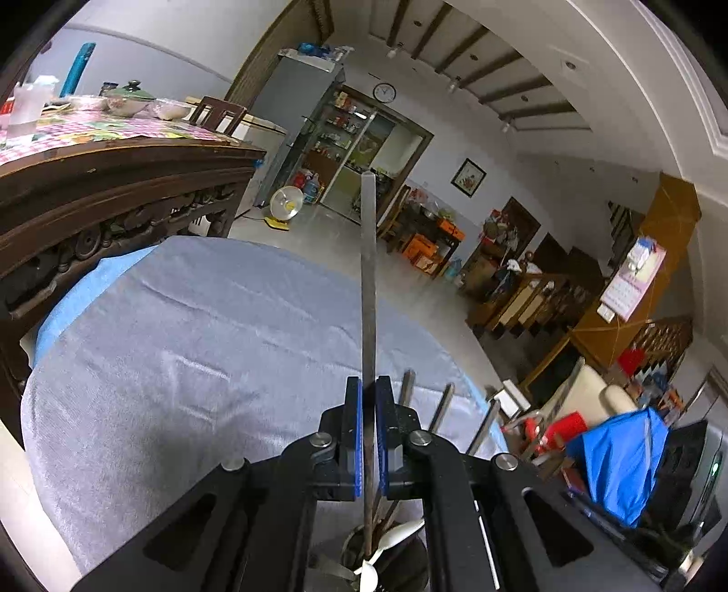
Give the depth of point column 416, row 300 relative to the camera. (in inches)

118.7 in, roughly.

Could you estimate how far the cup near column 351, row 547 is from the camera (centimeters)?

Estimated at 15.3 cm.

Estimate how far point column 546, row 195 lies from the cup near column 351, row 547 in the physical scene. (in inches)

They're about 228.4 in apart.

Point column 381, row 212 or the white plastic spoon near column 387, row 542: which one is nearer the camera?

It looks like the white plastic spoon near column 387, row 542 is nearer.

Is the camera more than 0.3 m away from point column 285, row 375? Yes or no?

Yes.

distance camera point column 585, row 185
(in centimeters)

It's about 304.3 cm away.

